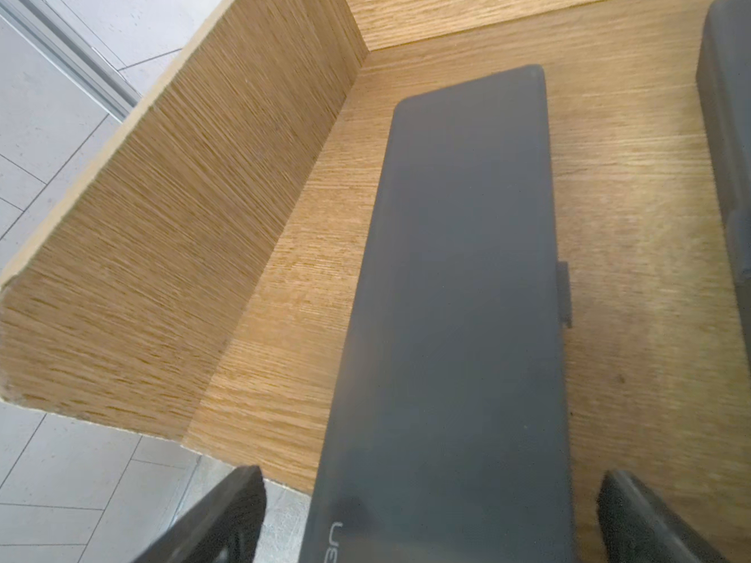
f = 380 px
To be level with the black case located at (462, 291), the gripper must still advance 4.0 centimetres.
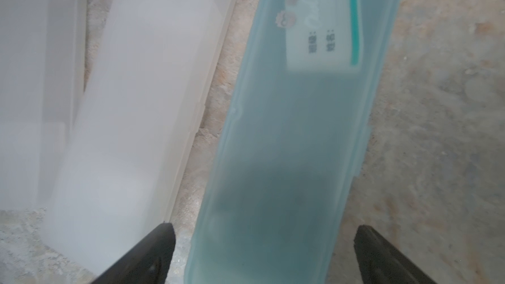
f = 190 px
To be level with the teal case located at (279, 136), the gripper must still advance 3.3 centimetres.
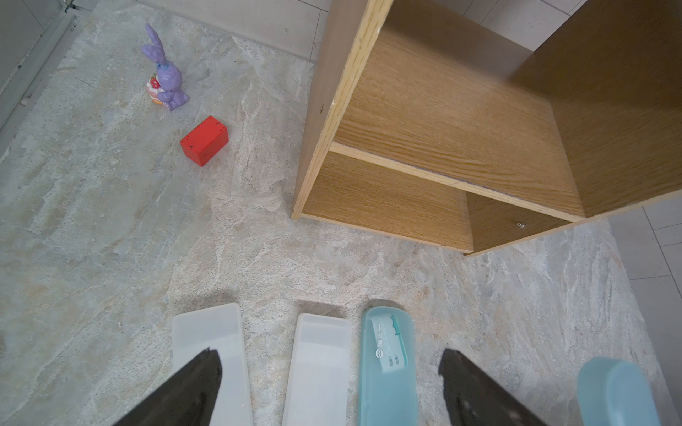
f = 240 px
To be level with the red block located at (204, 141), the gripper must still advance 26.3 centimetres.
